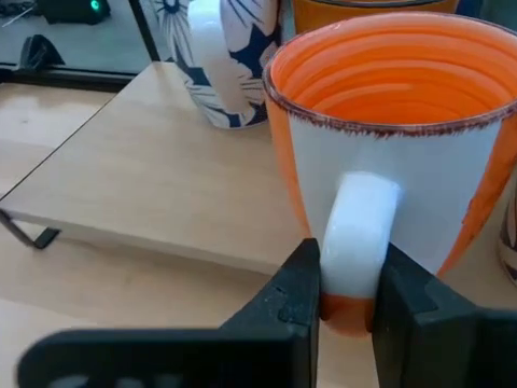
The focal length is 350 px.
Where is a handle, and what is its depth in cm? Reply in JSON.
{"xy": [207, 31], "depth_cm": 18.3}
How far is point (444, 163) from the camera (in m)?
0.097
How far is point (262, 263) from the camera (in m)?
0.192
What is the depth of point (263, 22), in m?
0.208
